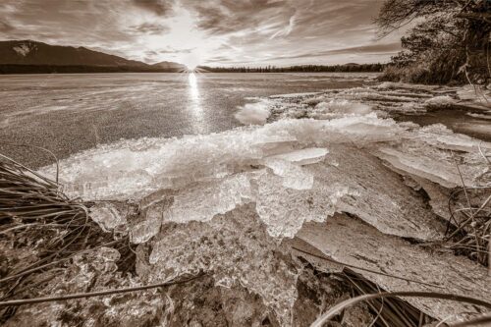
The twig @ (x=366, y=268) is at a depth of 62 centimetres.
